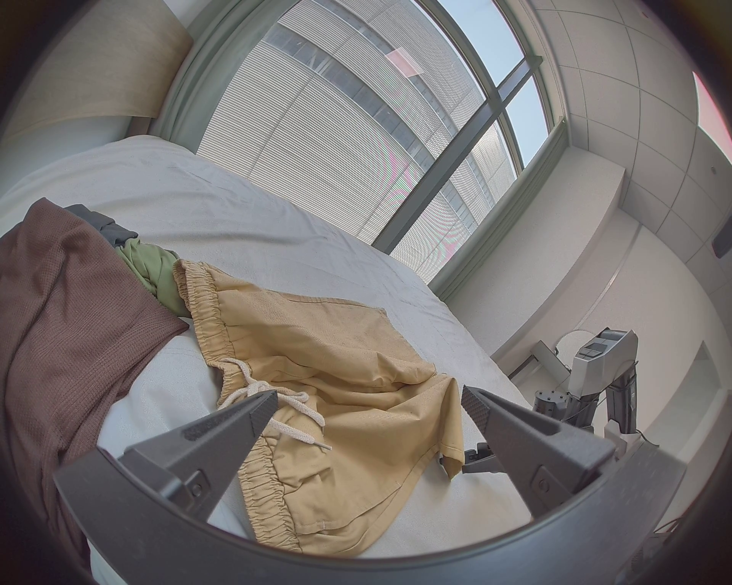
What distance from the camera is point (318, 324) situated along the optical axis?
0.328 metres

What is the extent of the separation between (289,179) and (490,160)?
5.229 ft

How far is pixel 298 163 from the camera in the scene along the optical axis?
906 mm

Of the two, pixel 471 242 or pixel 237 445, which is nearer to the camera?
pixel 237 445

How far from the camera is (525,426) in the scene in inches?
1.83

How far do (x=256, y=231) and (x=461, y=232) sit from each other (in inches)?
69.97

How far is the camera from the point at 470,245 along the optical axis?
1647 millimetres

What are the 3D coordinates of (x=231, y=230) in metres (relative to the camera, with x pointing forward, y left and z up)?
(0.361, 0.286, 0.137)

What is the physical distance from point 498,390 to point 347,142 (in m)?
1.431

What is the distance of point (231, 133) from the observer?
66.4cm

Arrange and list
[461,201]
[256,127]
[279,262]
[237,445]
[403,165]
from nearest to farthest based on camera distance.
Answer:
[237,445] < [279,262] < [256,127] < [403,165] < [461,201]

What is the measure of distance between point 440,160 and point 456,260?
911 mm

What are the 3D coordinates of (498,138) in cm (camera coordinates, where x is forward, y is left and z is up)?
(117.3, -110.7, 131.2)

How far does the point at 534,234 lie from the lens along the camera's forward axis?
4.826 ft

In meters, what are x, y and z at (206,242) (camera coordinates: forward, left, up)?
(0.285, 0.283, 0.093)

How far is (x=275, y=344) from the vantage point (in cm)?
18.0

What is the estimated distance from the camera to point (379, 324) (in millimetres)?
464

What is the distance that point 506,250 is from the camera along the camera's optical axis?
1.652m

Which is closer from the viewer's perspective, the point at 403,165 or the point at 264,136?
the point at 264,136

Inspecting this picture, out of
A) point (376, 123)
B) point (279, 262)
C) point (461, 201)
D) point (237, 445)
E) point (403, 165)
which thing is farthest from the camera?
point (461, 201)

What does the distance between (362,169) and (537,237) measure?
1.699 m

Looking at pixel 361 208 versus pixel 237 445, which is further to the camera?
pixel 361 208

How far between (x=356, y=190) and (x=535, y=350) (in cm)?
223.9
